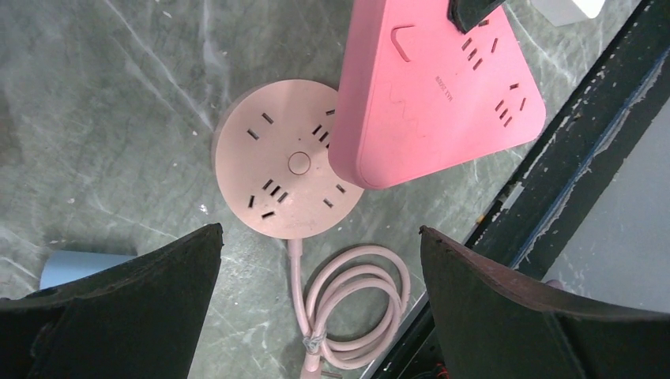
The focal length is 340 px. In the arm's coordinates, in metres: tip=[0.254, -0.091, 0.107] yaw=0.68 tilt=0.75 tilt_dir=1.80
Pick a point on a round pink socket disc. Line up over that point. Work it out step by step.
Round pink socket disc: at (287, 195)
Going straight down, the gripper lands at: (283, 195)
Offset right in the image: about 0.003 m
Offset up in the image: about 0.000 m
Image right, in the arm's axes = (cos(yaw), sin(yaw)) = (cos(0.68), sin(0.68)) = (0.778, 0.629)
Image up, in the arm's axes = (-sin(yaw), cos(yaw)) = (-0.629, 0.778)
Move = offset right * image right + offset up * image up = 0.003 * (0.778, 0.629) + 0.000 * (-0.629, 0.778) = (0.002, 0.002) m
New position = tip + move = (0.254, -0.091) + (0.002, 0.002) = (0.256, -0.089) m
Distance to move = sqrt(0.002^2 + 0.002^2) = 0.003 m
Lined up before the move (within 0.02 m)? 0.003 < 0.02, so yes
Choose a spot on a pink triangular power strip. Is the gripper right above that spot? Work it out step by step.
Pink triangular power strip: at (440, 104)
Going straight down, the gripper lands at: (283, 195)
Offset right in the image: about 0.067 m
Offset up in the image: about 0.055 m
Image right, in the arm's axes = (cos(yaw), sin(yaw)) = (cos(0.68), sin(0.68)) = (0.778, 0.629)
Image up, in the arm's axes = (-sin(yaw), cos(yaw)) = (-0.629, 0.778)
Move = offset right * image right + offset up * image up = 0.067 * (0.778, 0.629) + 0.055 * (-0.629, 0.778) = (0.018, 0.085) m
New position = tip + move = (0.254, -0.091) + (0.018, 0.085) = (0.272, -0.006) m
Distance to move = sqrt(0.018^2 + 0.085^2) = 0.087 m
Lined up (within 0.02 m)? 0.087 >= 0.02, so no
